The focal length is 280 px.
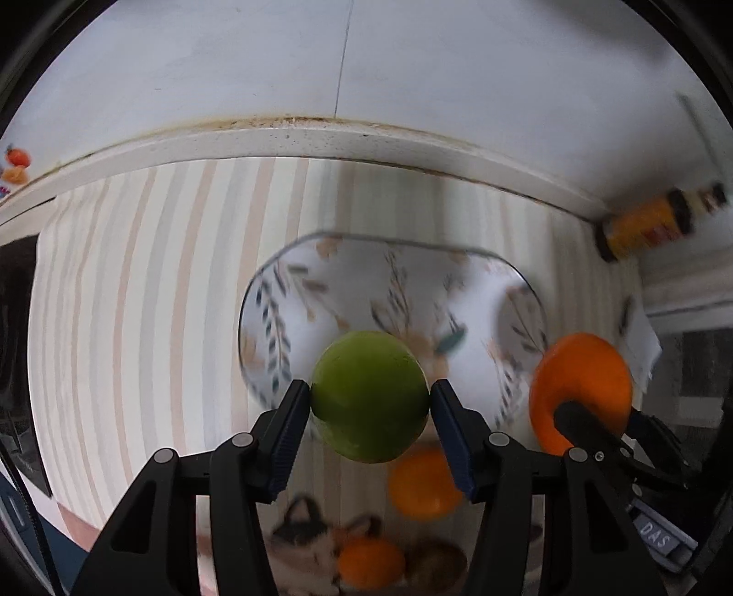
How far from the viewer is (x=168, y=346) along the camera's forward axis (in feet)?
0.67

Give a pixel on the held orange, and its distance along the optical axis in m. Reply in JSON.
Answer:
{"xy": [581, 380], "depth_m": 0.121}

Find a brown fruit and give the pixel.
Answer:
(435, 566)

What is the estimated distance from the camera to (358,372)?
0.345 ft

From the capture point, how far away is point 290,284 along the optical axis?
217 mm

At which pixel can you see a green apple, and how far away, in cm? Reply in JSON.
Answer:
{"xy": [369, 395], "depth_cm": 10.2}

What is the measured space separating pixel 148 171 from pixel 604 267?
616 mm

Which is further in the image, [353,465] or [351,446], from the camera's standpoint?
[353,465]

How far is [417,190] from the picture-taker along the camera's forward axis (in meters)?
0.26

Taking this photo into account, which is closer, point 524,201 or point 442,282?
point 442,282

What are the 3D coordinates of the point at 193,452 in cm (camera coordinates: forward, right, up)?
(19.6, -16.0, -12.8)

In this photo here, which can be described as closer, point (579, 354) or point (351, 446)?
point (351, 446)

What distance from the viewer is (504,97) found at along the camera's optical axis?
161mm

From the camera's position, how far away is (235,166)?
0.23m

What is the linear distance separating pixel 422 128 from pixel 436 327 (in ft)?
0.61

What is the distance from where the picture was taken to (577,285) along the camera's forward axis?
11.40 inches

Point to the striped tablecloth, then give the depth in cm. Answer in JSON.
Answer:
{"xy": [138, 298], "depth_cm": 20.2}

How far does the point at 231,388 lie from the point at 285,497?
111 millimetres

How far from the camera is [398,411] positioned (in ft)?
0.34

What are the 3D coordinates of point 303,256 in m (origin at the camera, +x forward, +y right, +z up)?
(0.214, -0.051, 0.043)

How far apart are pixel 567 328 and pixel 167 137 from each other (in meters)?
0.49
